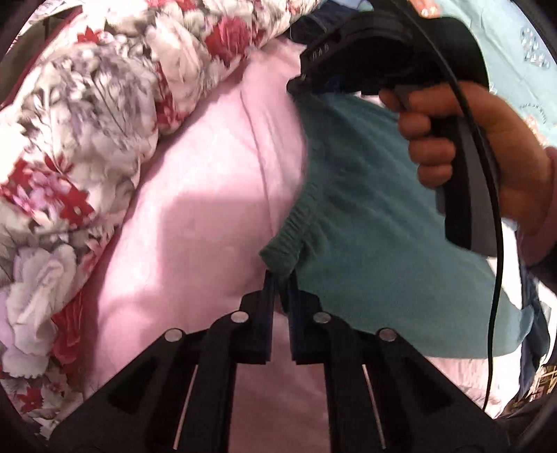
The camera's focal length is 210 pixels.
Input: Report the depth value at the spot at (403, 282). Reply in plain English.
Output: Along the camera's viewing axis, the spot at (403, 282) is 14.8 cm out.
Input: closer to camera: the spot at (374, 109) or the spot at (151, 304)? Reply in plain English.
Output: Of the spot at (374, 109) and the spot at (151, 304), nearest the camera position is the spot at (151, 304).
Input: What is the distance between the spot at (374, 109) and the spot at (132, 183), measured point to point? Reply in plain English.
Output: The real-world distance between the spot at (374, 109) and the spot at (132, 183) is approximately 28.6 cm.
